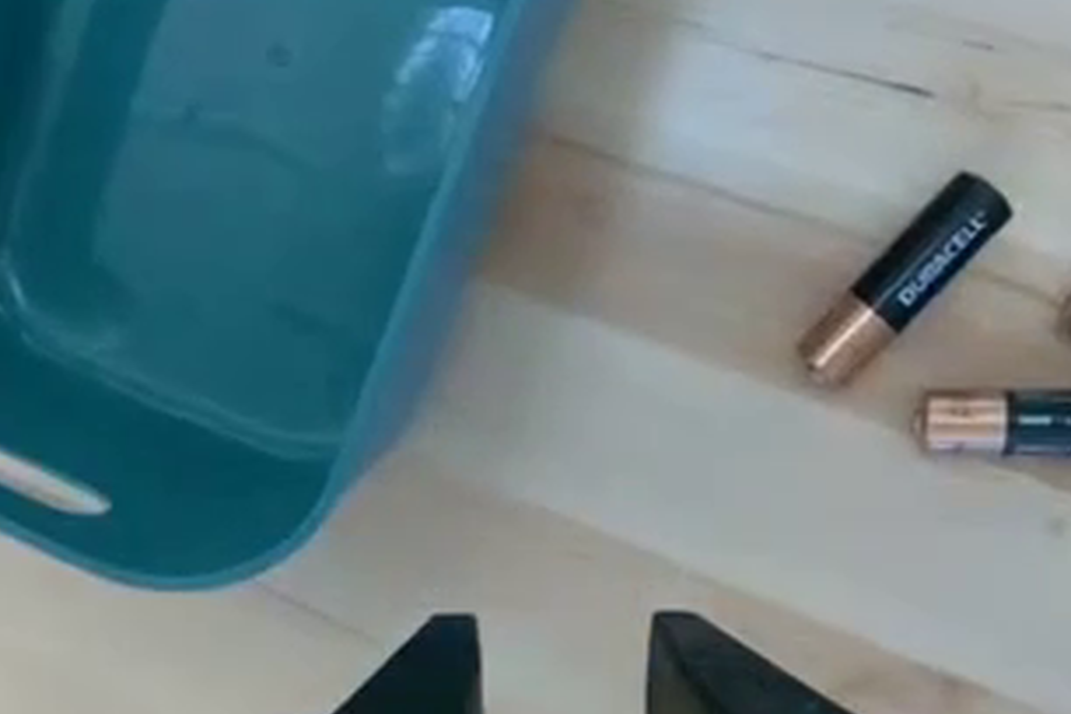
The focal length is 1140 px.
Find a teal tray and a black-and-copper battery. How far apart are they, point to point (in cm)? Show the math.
Teal tray: at (89, 302), depth: about 27.7 cm
Black-and-copper battery: at (960, 222), depth: about 22.1 cm
Difference across the image: about 18.7 cm
Depth difference = 27.7 - 22.1 = 5.6 cm
Straight-line distance = sqrt(difference across the image^2 + depth difference^2) = sqrt(18.7^2 + 5.6^2) = 19.5 cm
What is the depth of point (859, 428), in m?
0.241
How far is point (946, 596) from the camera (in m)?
0.239
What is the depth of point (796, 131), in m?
0.239
